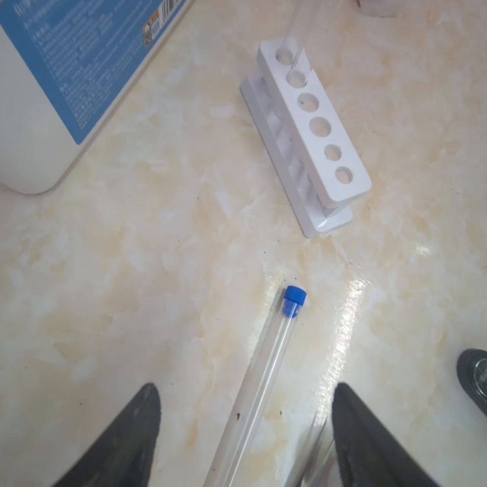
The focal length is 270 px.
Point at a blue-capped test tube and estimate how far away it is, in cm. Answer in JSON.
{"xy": [265, 358], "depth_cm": 20.4}
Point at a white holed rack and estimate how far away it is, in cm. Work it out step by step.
Location: (315, 139)
Edges: (266, 149), (339, 117)
Size in pixels = √((339 - 266)² + (149 - 117)²) = 80 px
True size ≈ 6.5 cm
Distance from the camera = focal length × true size / size in pixels = 270 × 6.5 / 80 = 21.9 cm
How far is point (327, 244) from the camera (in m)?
0.236
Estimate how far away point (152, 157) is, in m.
0.235
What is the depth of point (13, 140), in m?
0.158
